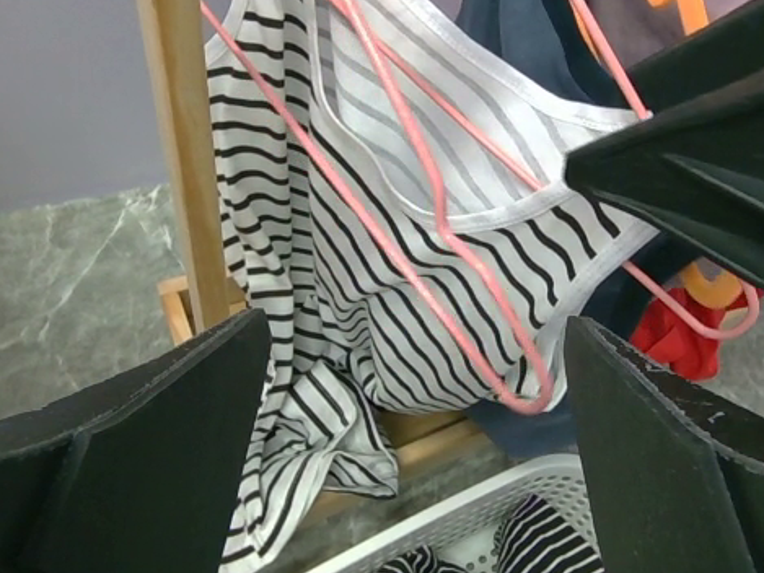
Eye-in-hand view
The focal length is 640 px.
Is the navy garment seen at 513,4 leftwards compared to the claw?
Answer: No
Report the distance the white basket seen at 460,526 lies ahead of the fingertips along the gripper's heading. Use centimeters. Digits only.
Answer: 6.8
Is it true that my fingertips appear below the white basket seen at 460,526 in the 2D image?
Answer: No
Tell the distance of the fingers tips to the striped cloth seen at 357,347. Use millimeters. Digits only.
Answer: 360
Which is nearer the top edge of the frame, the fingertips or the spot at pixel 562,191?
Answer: The spot at pixel 562,191
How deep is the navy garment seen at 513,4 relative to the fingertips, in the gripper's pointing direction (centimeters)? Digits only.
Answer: 27.3
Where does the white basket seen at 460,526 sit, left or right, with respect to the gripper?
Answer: right
